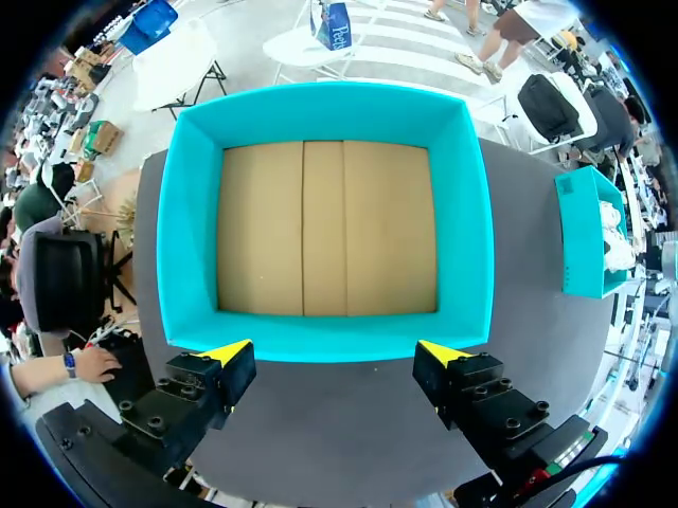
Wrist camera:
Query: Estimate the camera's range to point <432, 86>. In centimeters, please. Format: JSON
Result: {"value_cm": 111.1}
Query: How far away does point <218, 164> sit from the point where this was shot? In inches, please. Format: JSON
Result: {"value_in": 12.5}
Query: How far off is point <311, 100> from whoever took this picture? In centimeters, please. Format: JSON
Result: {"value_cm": 22.1}
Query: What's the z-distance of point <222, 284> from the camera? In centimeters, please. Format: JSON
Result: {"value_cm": 33.1}
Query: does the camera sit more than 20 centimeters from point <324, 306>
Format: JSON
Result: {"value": true}
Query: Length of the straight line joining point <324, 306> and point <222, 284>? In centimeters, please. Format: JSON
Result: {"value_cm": 17.0}
